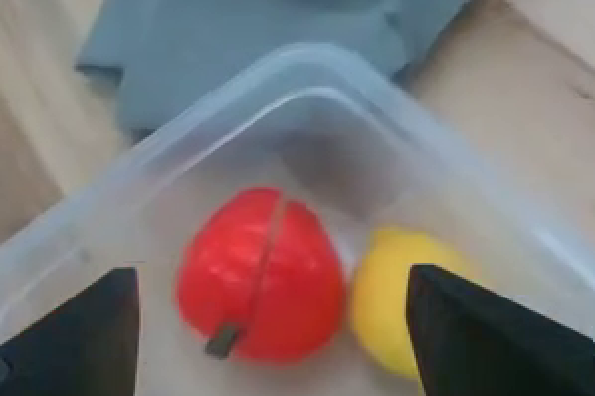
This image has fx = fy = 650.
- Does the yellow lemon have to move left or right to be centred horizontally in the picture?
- Left
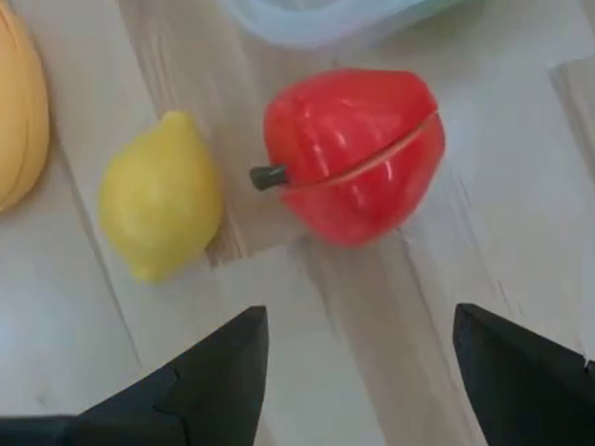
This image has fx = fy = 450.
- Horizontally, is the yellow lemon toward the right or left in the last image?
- Left
